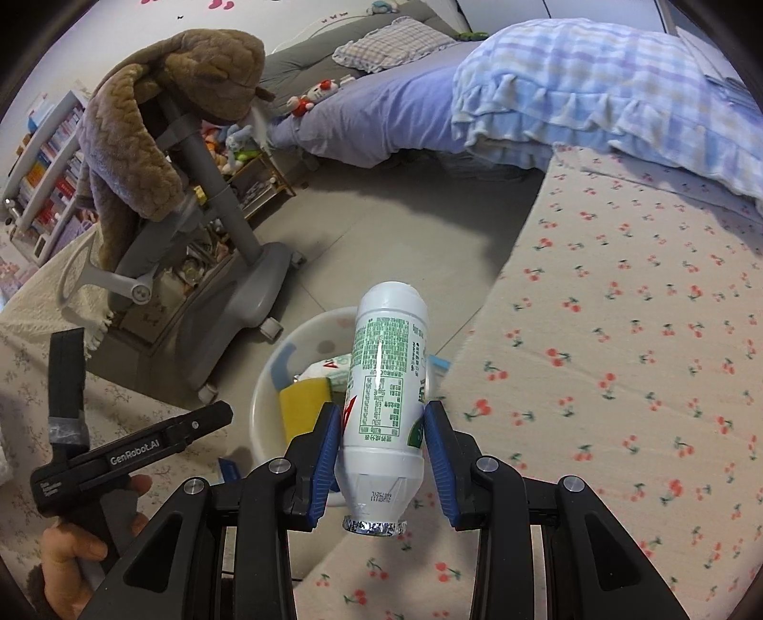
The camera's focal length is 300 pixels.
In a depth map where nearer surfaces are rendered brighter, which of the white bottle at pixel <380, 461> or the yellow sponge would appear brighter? the white bottle
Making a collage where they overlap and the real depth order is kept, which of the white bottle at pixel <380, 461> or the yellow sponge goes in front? the white bottle
